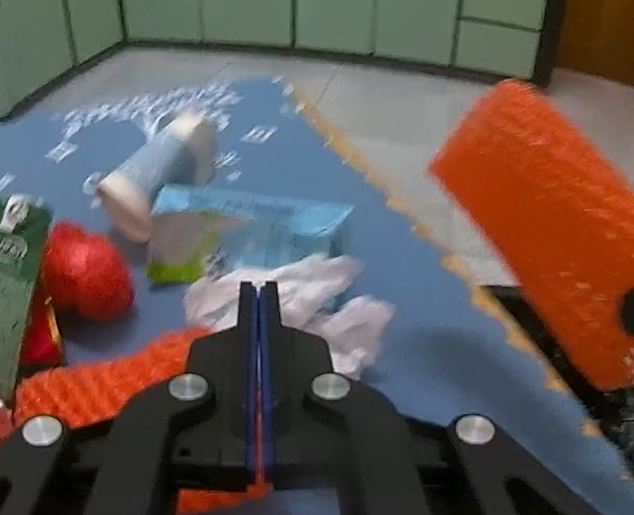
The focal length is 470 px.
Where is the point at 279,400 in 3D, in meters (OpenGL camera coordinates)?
(-0.006, -0.026, -0.082)

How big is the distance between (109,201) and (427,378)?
219 mm

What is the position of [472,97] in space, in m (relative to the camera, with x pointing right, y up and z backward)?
(0.657, 0.630, -1.755)

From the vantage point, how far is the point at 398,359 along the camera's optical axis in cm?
24.4

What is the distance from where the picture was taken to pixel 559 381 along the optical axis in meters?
0.238

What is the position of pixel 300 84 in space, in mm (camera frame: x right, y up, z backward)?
(-56, 685, -1762)

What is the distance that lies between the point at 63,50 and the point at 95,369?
205.2 centimetres

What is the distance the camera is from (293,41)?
195.1 cm

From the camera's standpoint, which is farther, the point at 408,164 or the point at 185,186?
the point at 408,164

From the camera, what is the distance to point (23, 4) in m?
1.335

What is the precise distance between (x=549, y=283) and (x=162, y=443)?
0.159m

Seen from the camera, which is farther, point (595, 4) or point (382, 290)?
point (595, 4)

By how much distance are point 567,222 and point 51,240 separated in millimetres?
248

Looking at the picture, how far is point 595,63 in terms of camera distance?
2111mm

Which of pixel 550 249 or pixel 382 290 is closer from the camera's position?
pixel 550 249

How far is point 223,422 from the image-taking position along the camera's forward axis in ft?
0.249

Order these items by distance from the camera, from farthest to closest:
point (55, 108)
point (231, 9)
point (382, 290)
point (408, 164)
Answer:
point (231, 9), point (55, 108), point (408, 164), point (382, 290)

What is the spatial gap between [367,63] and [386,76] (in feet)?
0.453

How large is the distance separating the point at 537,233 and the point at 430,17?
1892 millimetres

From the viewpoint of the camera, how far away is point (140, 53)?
6.687 ft

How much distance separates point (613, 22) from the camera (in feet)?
6.320

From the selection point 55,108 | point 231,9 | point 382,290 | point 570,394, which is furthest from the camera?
point 231,9

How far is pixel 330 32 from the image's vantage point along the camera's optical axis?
188.1 cm
